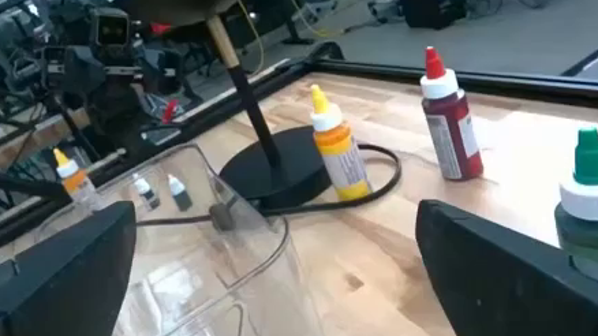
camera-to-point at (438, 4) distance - 133 inches
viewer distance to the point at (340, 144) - 16 inches
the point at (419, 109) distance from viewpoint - 22 inches
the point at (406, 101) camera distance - 23 inches
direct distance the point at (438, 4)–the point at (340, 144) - 132 inches
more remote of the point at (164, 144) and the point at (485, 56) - the point at (485, 56)
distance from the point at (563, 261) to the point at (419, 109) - 19 inches
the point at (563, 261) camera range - 3 inches
